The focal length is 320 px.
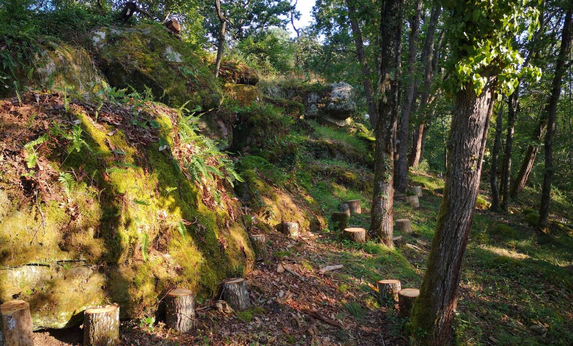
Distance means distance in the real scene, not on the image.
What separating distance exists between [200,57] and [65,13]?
3712mm

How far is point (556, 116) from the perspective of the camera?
15.5 metres

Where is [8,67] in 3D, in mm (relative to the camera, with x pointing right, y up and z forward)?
(-4977, 1878, 5762)

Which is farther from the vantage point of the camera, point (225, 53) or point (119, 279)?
point (225, 53)

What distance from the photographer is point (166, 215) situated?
436 cm

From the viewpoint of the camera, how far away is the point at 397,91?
23.7ft

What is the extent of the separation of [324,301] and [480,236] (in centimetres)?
702

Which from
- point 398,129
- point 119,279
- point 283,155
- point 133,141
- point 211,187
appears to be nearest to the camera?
point 119,279

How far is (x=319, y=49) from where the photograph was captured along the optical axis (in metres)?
25.2

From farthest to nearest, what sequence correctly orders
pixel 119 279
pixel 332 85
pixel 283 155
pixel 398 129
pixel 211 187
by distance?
pixel 332 85 → pixel 398 129 → pixel 283 155 → pixel 211 187 → pixel 119 279

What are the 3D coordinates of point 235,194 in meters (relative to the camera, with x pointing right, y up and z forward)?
(-1.20, -0.50, 7.63)

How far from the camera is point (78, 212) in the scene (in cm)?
361

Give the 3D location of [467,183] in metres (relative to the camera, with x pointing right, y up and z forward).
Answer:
(2.32, -0.14, 4.13)

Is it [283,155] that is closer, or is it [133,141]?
[133,141]

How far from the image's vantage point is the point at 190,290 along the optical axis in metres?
4.00

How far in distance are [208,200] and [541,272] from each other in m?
7.48

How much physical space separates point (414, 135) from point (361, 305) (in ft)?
43.5

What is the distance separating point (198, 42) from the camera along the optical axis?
12.9m

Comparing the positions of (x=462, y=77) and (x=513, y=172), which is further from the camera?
(x=513, y=172)

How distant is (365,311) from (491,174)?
10.7 m

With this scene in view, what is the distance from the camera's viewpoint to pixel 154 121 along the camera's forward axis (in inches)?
196

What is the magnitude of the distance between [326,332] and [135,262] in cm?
271

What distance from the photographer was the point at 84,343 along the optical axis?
10.6 feet
